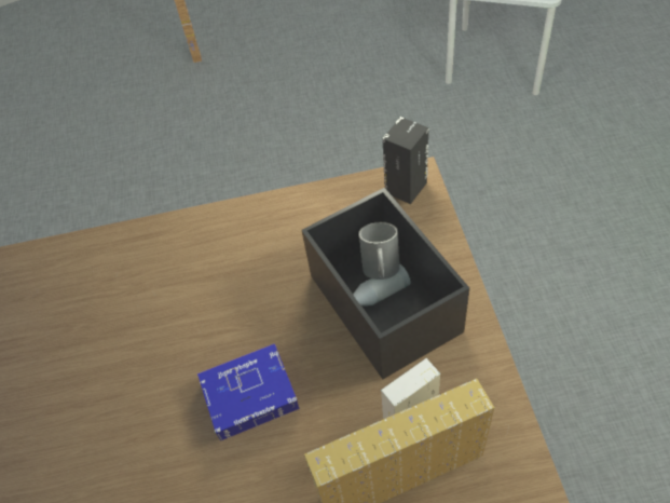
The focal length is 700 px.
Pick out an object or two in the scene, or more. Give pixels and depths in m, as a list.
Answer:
- bottle (381, 288): 1.473 m
- mug (381, 253): 1.407 m
- box (406, 160): 1.548 m

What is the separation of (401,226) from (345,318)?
226 millimetres

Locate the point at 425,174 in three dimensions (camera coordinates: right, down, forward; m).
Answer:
(0.214, -0.182, 1.660)

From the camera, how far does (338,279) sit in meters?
1.350

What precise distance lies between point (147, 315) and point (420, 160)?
0.700m

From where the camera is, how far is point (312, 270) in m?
1.520

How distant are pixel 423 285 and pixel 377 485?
0.483 meters

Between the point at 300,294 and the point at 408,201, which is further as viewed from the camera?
the point at 408,201

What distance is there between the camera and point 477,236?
2615mm

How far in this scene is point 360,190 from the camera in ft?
5.582

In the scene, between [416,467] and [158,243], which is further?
[158,243]

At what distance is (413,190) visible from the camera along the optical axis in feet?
5.371

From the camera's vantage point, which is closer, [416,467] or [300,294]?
[416,467]

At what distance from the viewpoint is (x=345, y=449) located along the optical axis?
109.7 cm

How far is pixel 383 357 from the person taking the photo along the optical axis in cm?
133.1

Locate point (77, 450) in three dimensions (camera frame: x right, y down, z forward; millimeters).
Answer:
(-505, 390, 1371)

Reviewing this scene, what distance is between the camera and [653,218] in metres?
2.594

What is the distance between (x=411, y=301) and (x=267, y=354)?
0.330 metres
